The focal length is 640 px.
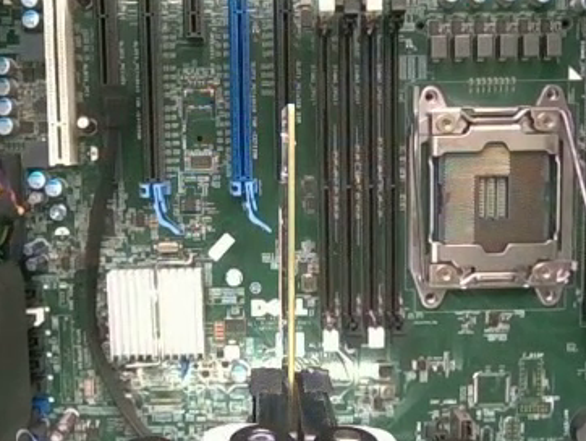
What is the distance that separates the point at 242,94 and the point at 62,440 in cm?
18.4

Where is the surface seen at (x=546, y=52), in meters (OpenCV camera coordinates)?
(0.115, -0.077, 0.296)

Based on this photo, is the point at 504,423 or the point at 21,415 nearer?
the point at 21,415

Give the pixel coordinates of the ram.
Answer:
[293, 255]

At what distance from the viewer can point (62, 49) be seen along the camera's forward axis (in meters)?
0.274

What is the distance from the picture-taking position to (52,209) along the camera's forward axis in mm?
292

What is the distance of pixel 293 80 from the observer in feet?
0.954

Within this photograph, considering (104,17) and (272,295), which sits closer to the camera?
(104,17)

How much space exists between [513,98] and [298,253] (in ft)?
0.403

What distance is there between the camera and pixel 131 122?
29.1cm

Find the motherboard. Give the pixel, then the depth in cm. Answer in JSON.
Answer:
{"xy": [219, 91], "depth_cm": 29.2}

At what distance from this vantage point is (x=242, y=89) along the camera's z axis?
0.949ft

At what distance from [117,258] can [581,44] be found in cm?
23.8

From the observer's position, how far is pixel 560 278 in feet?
1.005

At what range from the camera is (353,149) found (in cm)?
29.6

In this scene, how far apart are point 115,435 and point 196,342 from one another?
6.4 cm

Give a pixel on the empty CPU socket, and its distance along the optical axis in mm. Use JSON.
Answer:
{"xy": [492, 196], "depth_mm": 302}

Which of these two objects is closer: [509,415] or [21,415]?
[21,415]

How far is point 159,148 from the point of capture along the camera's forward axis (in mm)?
291

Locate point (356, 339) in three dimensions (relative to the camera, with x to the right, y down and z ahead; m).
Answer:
(0.029, 0.054, 0.296)
